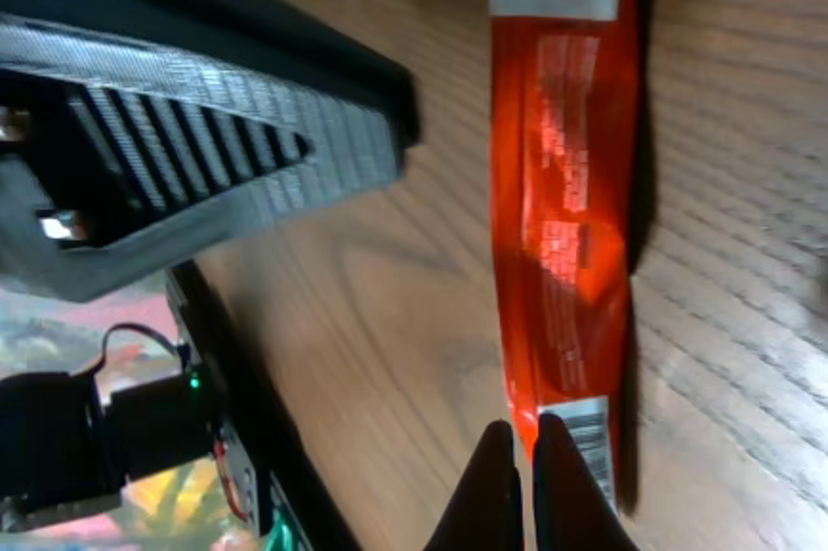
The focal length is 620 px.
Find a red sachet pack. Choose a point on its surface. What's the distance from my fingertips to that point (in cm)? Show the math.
Where the fingertips would meet: at (508, 470), depth ≈ 9.5 cm
Red sachet pack: at (563, 6), depth ≈ 11.0 cm
Ahead = object depth - fingertip depth = 11.0 - 9.5 = 1.5 cm
Right of the fingertips ≈ 1.0 cm
Down from the fingertips ≈ -7.7 cm
Straight-line distance = √(ahead² + right² + down²) = √(1.5² + 1.0² + (-7.7)²) = 7.9 cm
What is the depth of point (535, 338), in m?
0.125
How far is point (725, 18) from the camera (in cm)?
10.9
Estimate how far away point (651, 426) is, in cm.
13.9
